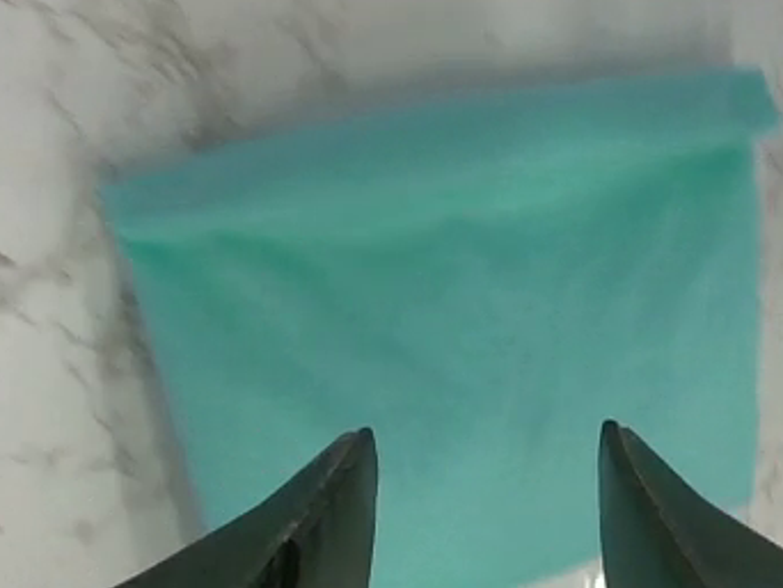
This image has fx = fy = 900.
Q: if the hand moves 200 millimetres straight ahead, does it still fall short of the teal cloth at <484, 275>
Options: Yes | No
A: No
